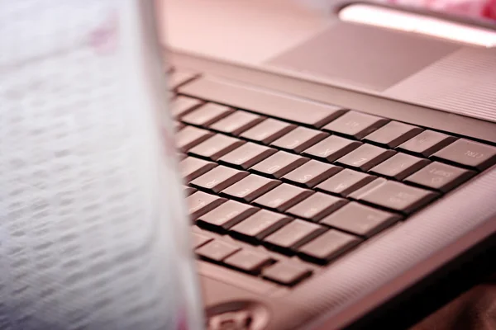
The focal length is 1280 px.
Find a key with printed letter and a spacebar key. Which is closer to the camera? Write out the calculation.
Key with printed letter: pixel (360, 219), depth ≈ 49.9 cm
Spacebar key: pixel (262, 101), depth ≈ 58.6 cm
Depths: 49.9 < 58.6
Closer to the camera: key with printed letter
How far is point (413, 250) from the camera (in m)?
0.48
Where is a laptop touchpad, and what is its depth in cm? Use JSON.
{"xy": [364, 56], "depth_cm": 61.7}
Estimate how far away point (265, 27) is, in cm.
65.3
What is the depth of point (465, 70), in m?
0.59
